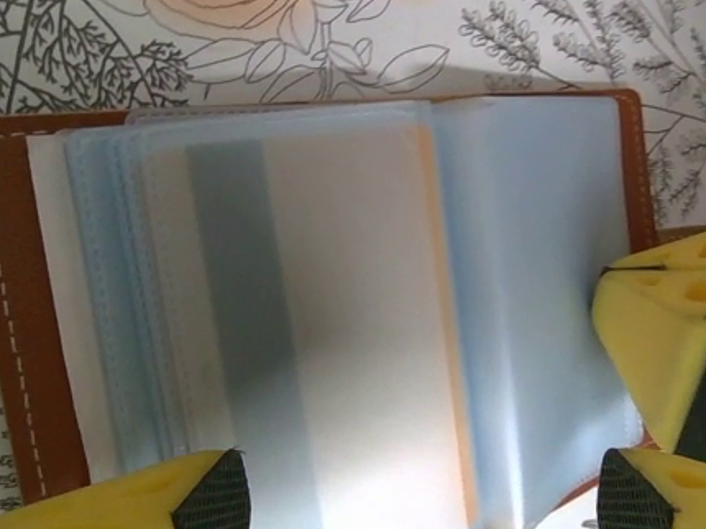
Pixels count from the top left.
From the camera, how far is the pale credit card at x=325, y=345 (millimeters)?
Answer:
About 120mm.
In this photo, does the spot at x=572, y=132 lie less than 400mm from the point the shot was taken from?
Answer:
Yes.
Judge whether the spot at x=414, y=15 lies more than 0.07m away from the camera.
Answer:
Yes.
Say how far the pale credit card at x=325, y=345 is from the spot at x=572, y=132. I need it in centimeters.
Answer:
About 7.9cm.
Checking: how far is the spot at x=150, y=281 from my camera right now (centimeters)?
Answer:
About 10.7cm.
